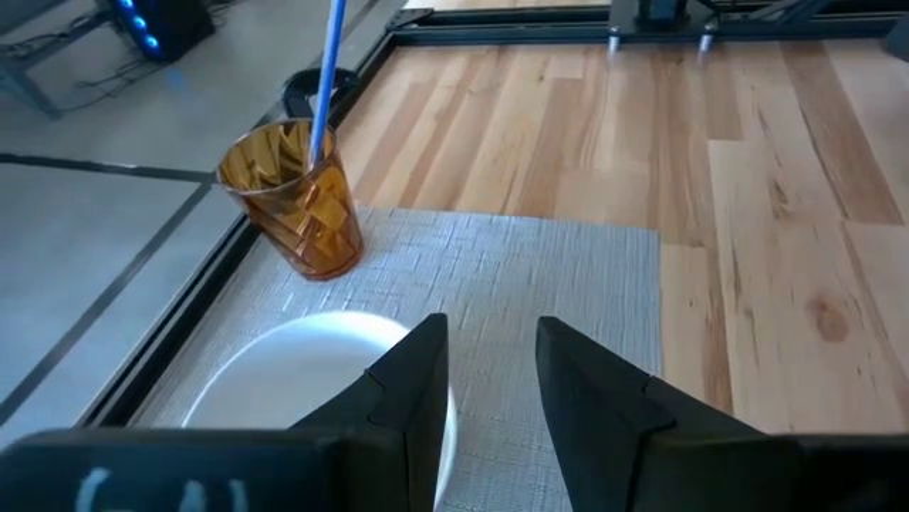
| the amber faceted cup at (291, 194) len (inches) | 5.3 |
| sensor-to-amber faceted cup at (291, 194) distance (inches) | 12.7 |
| the amber faceted cup at (291, 194) width estimate (inches) | 3.2 |
